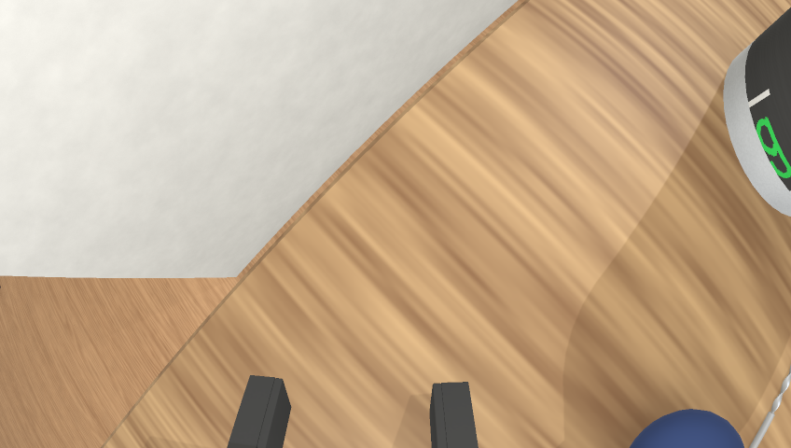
If I wanted my jaws lined up with the drill bit, how far would I slide sideways? Tell me briefly. Answer: It's 146 mm to the right.
Hey, is the surface at 303,293 within 20 mm of your fingertips right now? Answer: nope
how much to move the arm left or right and up or down so it lines up with the surface at 233,409
Tell me briefly. Answer: Shift it 46 mm to the left and 24 mm down.
Which direction along each gripper axis, and how far, to get the fingertips on the surface at 404,114? Tell me briefly. Answer: 13 mm to the right, 62 mm up and 58 mm forward from the fingertips.
